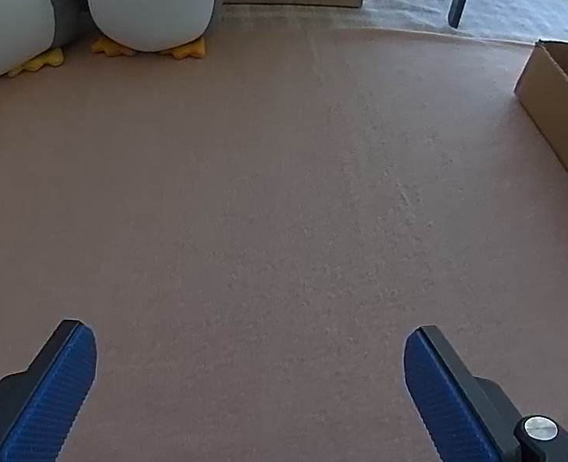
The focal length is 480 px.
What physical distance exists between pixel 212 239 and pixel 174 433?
0.123 meters

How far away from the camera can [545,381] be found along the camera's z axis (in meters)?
0.267

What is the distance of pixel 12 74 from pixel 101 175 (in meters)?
0.161

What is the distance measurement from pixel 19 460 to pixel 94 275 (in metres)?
0.219

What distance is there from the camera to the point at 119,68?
0.386 metres

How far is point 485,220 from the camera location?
0.336m

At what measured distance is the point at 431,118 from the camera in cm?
39.3

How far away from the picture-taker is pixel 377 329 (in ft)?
0.912

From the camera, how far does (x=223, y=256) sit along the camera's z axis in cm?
29.4

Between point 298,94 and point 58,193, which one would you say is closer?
point 58,193

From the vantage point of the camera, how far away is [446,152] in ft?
1.215

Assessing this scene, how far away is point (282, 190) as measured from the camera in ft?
1.078

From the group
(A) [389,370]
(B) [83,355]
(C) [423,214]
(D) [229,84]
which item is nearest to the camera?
(B) [83,355]

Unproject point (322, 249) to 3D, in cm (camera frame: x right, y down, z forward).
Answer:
(2.4, 1.2, 30.5)

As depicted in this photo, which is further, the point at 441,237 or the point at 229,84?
the point at 229,84

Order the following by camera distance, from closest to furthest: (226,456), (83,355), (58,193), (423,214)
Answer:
(83,355)
(226,456)
(58,193)
(423,214)

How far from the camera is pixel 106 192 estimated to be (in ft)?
1.017

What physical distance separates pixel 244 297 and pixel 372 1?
15.66 inches

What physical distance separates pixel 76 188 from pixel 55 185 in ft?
0.052

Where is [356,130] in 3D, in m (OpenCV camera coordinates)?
(0.058, -0.079, 0.373)

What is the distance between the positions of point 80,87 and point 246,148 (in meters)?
0.158

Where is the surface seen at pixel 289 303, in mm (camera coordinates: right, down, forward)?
(3, 43, 281)
